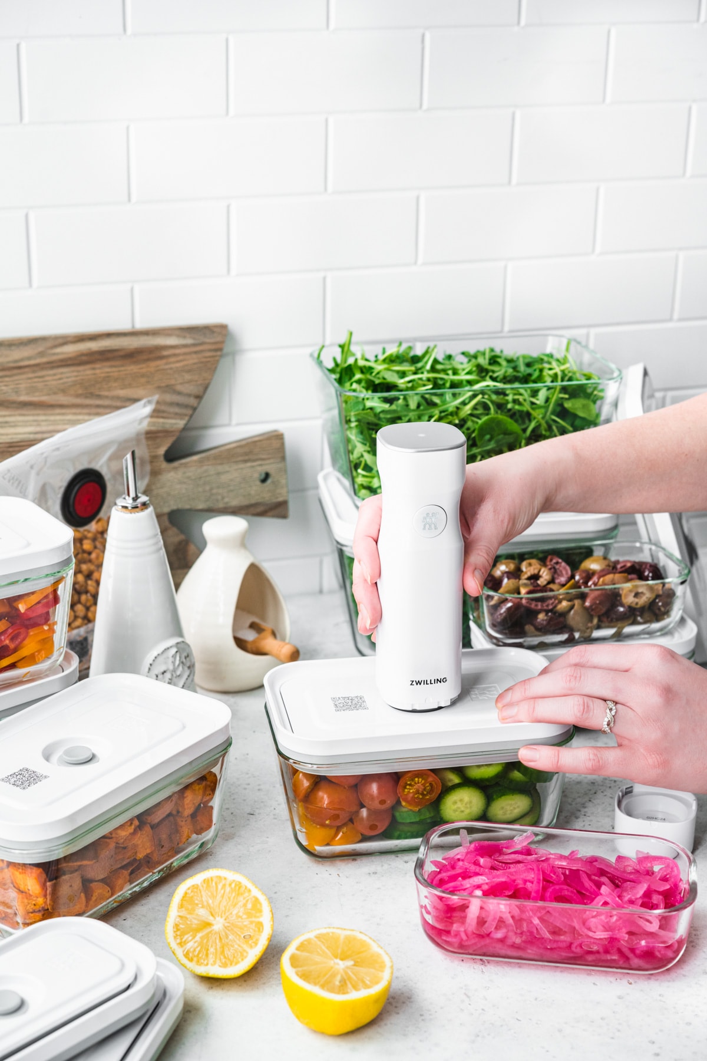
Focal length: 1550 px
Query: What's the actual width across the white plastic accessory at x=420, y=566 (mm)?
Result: Approximately 52 millimeters.
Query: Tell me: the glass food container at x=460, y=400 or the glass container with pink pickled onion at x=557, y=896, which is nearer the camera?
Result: The glass container with pink pickled onion.
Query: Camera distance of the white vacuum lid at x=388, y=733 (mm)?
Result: Approximately 1004 millimeters.
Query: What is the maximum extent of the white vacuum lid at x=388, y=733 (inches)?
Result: Approximately 7.8 inches.
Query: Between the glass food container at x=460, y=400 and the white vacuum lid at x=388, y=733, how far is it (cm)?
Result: Approximately 34.8 centimeters.
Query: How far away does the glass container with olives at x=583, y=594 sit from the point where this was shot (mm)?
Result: Approximately 1175 millimeters.
